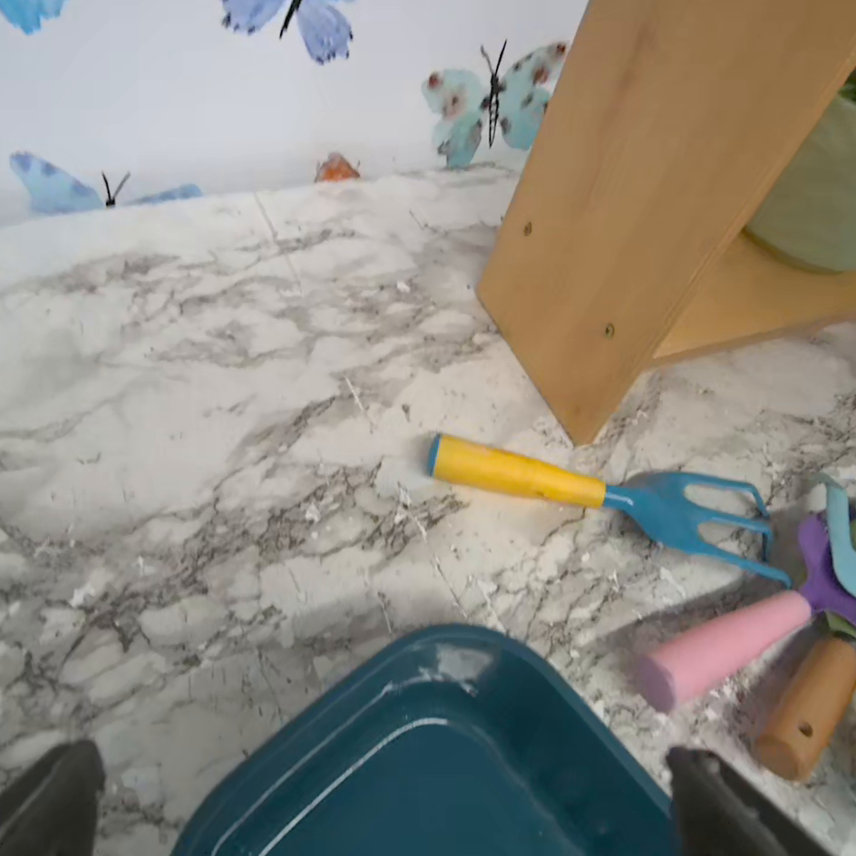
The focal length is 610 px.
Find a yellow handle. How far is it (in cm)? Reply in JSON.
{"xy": [470, 463], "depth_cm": 34.9}
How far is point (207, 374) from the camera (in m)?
0.391
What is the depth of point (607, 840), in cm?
24.5
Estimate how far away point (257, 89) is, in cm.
48.8
